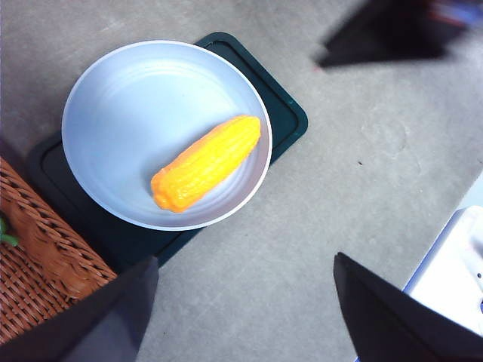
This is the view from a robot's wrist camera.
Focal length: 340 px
Would you mind estimating how wide the corn is? Give it in m. ~0.048 m
For this image, determine the depth of the plate. Give it in m. ~0.378 m
Before I go further, how long is the corn? Give it in m. ~0.142 m
What is the direct line distance between the corn located at (206, 162) and the plate located at (151, 98)? Give it in m. ~0.106 m
